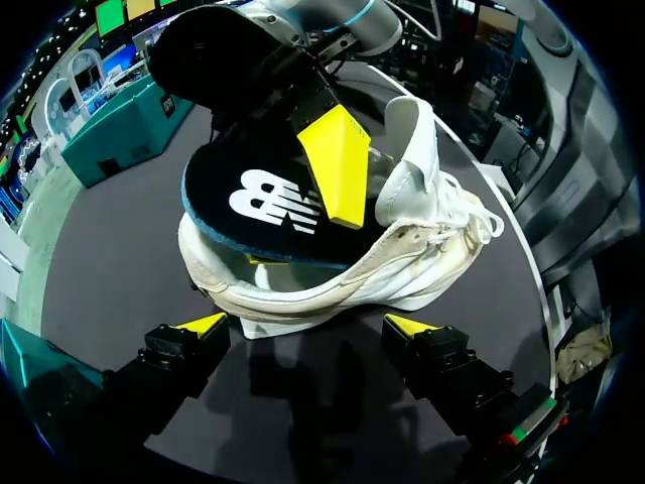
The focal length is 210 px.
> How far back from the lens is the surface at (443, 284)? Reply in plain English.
The surface at (443, 284) lies at roughly 16.3 centimetres from the camera.
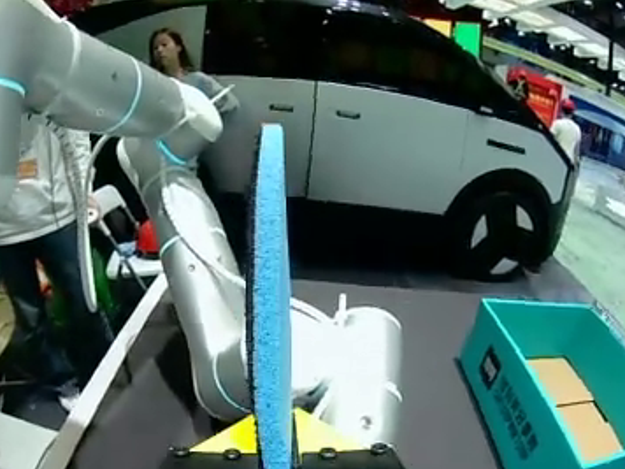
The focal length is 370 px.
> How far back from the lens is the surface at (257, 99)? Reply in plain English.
The surface at (257, 99) lies at roughly 232.2 centimetres from the camera.
